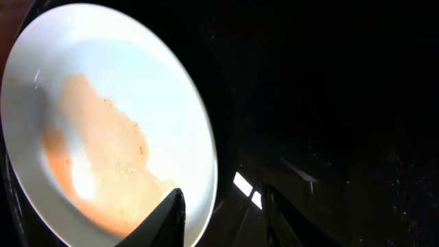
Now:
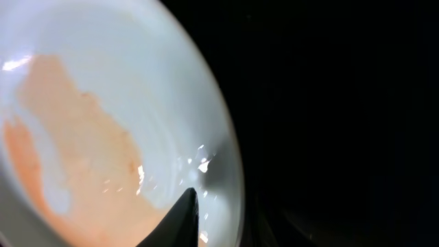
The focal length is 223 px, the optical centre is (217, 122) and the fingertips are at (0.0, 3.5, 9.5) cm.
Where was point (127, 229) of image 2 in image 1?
[139, 202]
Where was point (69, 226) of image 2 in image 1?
[94, 206]
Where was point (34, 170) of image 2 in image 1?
[66, 164]
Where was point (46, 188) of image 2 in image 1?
[75, 178]
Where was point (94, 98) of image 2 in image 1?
[111, 101]
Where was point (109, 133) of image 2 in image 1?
[123, 128]
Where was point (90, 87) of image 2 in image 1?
[108, 93]
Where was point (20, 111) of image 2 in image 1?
[55, 118]
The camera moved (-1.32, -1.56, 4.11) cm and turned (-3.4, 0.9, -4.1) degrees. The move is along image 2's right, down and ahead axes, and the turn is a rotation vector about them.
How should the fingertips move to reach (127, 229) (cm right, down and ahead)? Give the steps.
In image 1: (139, 202)
Lens distortion: small
With the camera's turn undone = (139, 202) rotated by (3.4, -0.9, 4.1) degrees = (132, 182)
Shift in y = 182 - 229 = -47 px
Pixels from centre = 182 - 122 = 60 px
Depth = (focal length * move down - pixels from centre * move ahead) / shift = (223 * (-1.56) - 60 * 4.11) / (-47) = (-347.88 - 246.6) / (-47) = -594.48 / (-47) = 12.6 cm
Right of the camera = (x - centre x) * depth / focal length = (127 - 217) * 12.6 / 223 = -5.1 cm
Down from the camera = (y - centre y) * depth / focal length = (229 - 122) * 12.6 / 223 = 6.0 cm
Offset = (right, down, depth) - fingertips = (-5.1, 6.0, 12.6) - (0.0, 3.5, 9.5) = (-5.1, 2.5, 3.1) cm
Is that point where the fingertips would close? no
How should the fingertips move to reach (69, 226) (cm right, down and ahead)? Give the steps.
In image 1: (94, 206)
Lens distortion: small
With the camera's turn undone = (94, 206) rotated by (3.4, -0.9, 4.1) degrees = (87, 183)
Shift in y = 183 - 226 = -43 px
Pixels from centre = 183 - 122 = 61 px
Depth = (focal length * move down - pixels from centre * move ahead) / shift = (223 * (-1.56) - 61 * 4.11) / (-43) = (-347.88 - 250.71) / (-43) = -598.59 / (-43) = 13.9 cm
Right of the camera = (x - centre x) * depth / focal length = (69 - 217) * 13.9 / 223 = -9.2 cm
Down from the camera = (y - centre y) * depth / focal length = (226 - 122) * 13.9 / 223 = 6.5 cm
Offset = (right, down, depth) - fingertips = (-9.2, 6.5, 13.9) - (0.0, 3.5, 9.5) = (-9.2, 3.0, 4.4) cm
Is that point where the fingertips would close? no
